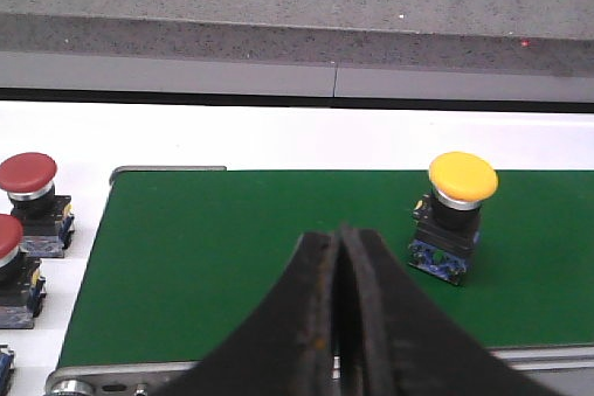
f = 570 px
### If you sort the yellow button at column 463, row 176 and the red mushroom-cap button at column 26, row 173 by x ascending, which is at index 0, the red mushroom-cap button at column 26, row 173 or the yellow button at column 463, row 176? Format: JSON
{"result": "the red mushroom-cap button"}

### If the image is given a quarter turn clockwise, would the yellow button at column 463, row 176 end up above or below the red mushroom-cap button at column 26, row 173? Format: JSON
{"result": "below"}

